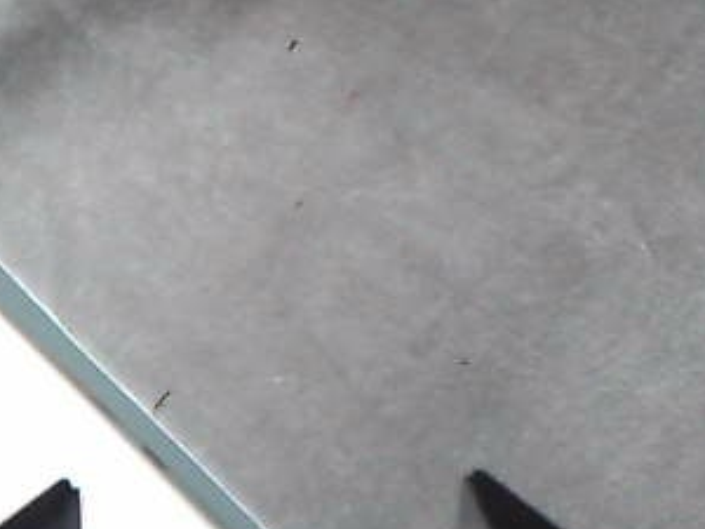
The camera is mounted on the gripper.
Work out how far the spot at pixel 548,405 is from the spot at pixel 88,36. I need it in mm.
288 mm

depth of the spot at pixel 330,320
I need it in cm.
38.0 cm

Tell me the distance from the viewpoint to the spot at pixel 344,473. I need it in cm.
35.4 cm

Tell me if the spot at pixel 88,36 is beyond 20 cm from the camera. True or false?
True

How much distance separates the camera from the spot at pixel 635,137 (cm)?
36.4 cm

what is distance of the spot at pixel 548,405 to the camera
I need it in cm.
33.7 cm

